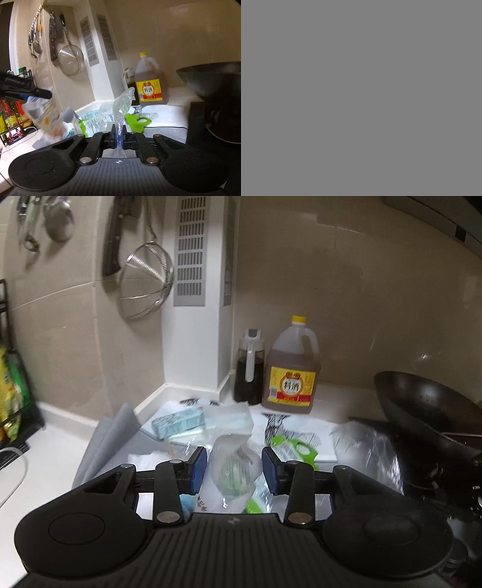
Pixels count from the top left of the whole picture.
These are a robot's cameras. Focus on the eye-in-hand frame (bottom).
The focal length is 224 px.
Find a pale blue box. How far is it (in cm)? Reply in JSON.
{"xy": [179, 422], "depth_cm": 49.3}
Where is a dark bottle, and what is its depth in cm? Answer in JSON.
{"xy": [248, 374], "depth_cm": 59.8}
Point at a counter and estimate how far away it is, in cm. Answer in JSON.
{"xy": [51, 452], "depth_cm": 39.8}
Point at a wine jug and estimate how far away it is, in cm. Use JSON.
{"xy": [292, 374], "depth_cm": 56.9}
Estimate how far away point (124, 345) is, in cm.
42.0
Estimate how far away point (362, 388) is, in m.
0.66
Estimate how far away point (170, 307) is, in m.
0.52
